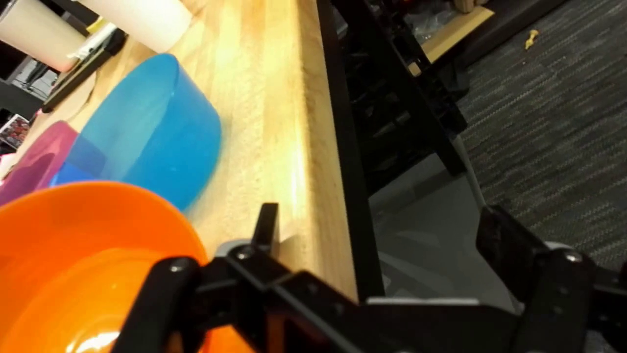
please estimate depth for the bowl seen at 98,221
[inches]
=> 6.5
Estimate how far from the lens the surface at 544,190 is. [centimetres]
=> 101.6
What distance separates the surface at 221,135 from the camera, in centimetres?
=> 21.9
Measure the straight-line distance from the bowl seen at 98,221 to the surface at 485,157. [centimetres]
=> 119.7
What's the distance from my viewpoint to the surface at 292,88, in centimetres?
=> 20.7
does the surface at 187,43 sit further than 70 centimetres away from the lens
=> No
